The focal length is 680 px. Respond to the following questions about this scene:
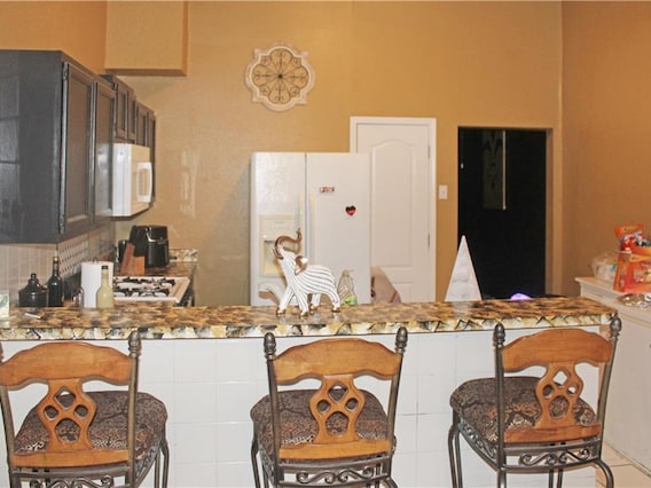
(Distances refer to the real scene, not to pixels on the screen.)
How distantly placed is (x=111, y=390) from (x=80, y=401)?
23.3 inches

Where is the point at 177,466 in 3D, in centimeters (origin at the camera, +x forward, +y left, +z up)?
(238, 52, -78)

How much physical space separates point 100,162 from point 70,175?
538mm

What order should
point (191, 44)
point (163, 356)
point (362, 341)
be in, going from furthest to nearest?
point (191, 44), point (163, 356), point (362, 341)

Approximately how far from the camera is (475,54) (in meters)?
5.86

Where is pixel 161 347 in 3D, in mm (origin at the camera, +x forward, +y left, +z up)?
(2348, 564, -356)

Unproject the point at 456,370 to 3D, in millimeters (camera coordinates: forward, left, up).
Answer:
(2481, -481, -464)

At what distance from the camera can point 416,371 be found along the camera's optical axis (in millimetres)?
2463

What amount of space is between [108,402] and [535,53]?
199 inches

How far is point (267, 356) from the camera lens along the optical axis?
1834 mm

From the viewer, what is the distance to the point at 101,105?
3253mm

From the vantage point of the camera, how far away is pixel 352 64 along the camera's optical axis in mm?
5731

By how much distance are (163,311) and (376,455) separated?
0.97 m

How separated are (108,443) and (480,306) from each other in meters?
1.40

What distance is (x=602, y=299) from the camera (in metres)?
4.19

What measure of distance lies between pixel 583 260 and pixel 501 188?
3.93 feet

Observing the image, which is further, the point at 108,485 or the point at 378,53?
the point at 378,53

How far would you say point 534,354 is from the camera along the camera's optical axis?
1.95 meters

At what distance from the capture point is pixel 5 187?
8.55 feet

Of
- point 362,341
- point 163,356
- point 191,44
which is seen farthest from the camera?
point 191,44

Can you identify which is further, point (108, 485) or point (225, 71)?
point (225, 71)

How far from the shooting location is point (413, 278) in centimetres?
586

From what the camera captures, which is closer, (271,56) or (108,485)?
(108,485)
